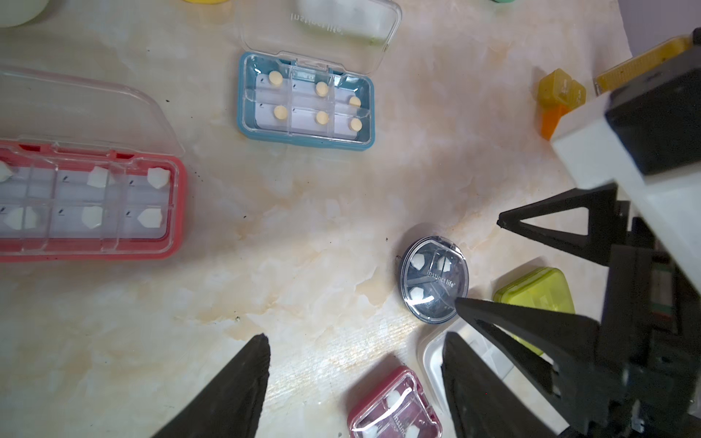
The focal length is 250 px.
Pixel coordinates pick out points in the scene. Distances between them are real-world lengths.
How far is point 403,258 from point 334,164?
10.4cm

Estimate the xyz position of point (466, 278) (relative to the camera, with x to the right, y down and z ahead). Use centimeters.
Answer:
(11.3, 6.0, 24.1)

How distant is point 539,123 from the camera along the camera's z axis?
32.3cm

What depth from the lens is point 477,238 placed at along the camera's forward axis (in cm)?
27.0

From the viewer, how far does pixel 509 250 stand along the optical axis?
11.13 inches

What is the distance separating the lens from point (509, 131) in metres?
0.30

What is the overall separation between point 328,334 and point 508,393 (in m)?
0.16

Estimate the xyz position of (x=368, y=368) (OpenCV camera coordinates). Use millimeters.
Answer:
(15, 127, 215)

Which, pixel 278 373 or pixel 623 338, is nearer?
pixel 623 338

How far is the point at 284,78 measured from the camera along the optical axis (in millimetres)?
215

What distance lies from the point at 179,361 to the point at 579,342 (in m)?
0.23

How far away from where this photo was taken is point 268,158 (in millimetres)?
206

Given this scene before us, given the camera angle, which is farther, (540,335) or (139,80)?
(139,80)

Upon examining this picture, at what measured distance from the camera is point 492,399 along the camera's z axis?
0.210ft

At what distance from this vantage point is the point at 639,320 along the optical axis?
10.5cm

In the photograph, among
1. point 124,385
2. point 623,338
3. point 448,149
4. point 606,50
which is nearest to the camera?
point 623,338

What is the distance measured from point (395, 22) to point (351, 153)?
0.15m

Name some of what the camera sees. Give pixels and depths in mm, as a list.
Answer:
- pink pillbox (177, 212): 167 mm
- maroon square pillbox (395, 409): 205 mm
- blue pillbox (306, 110): 218 mm
